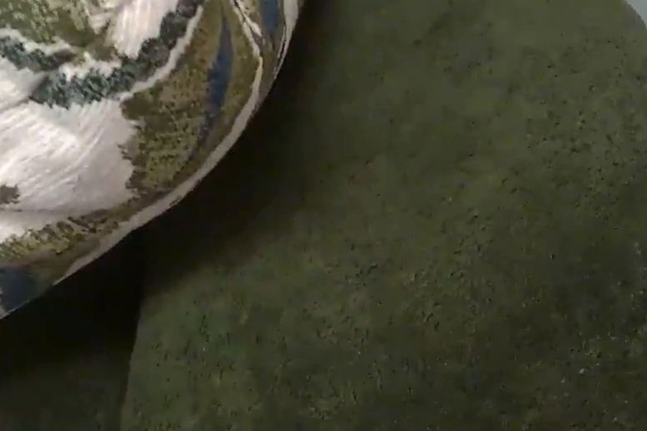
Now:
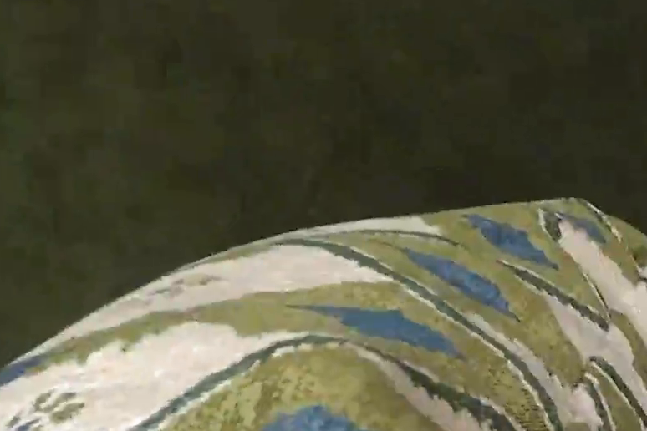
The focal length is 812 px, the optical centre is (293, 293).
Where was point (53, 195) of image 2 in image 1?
out of view
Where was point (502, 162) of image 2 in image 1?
out of view
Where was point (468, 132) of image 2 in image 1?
out of view
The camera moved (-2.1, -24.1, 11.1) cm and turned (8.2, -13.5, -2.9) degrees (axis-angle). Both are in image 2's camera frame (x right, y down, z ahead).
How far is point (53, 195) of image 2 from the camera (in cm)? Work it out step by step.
Same point in image 1: out of view, so can't triangulate
Depth: about 61.2 cm
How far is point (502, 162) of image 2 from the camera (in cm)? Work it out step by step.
Same point in image 1: out of view, so can't triangulate
Depth: about 52.2 cm
